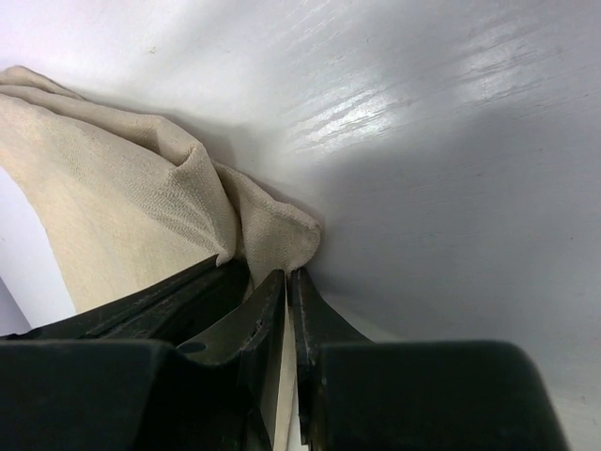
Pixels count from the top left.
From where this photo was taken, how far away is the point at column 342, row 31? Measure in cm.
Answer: Approximately 9.9 centimeters.
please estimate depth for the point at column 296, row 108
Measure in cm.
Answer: The camera is 11.8 centimeters from the point at column 296, row 108.
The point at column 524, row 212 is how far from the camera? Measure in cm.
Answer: I'd say 9.0 centimeters.
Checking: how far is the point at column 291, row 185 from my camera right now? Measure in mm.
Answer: About 132 millimeters.
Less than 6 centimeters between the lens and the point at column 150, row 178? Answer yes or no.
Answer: no
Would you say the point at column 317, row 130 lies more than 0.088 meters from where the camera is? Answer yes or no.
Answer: yes
